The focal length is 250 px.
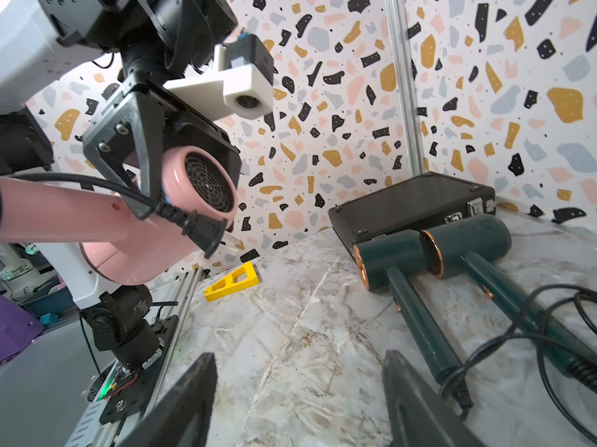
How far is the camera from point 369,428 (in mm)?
261

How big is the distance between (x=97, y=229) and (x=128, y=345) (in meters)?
0.343

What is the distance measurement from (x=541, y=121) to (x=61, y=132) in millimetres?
1016

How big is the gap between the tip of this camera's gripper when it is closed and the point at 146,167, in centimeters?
15.2

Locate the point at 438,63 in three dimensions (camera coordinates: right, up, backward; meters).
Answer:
(0.332, 0.354, -0.591)

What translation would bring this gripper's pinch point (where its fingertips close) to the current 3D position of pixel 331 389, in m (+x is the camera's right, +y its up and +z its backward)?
(0.039, -0.139, -0.213)

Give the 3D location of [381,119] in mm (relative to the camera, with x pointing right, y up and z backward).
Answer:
(243, 285, -731)

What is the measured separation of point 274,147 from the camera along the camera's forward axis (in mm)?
707

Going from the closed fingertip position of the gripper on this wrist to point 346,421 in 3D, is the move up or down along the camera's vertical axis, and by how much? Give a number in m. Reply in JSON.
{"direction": "down", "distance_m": 0.151}

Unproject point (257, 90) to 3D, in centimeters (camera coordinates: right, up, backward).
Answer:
(-3.0, 9.1, -18.4)

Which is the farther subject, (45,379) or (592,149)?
(45,379)

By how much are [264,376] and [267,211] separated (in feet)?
1.521

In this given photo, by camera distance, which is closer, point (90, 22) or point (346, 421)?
point (90, 22)

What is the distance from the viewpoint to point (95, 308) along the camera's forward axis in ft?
1.256

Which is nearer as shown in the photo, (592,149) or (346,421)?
(346,421)

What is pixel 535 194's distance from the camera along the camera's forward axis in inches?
18.91

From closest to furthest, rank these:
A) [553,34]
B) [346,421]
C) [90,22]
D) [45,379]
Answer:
[90,22], [346,421], [553,34], [45,379]

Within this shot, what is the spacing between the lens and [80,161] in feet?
2.084

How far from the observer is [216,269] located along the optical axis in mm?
772

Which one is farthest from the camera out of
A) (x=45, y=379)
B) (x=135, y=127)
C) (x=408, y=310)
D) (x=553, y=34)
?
(x=45, y=379)

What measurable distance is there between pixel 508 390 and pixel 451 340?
69 millimetres

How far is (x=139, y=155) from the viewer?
17.0 cm

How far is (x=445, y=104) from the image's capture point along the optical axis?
0.611 metres

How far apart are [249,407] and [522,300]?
350mm

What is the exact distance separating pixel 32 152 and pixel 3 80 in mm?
108

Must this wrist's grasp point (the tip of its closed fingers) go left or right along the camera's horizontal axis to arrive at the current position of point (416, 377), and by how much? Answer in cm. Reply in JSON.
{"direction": "right", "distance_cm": 3.5}

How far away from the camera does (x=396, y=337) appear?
0.341 meters
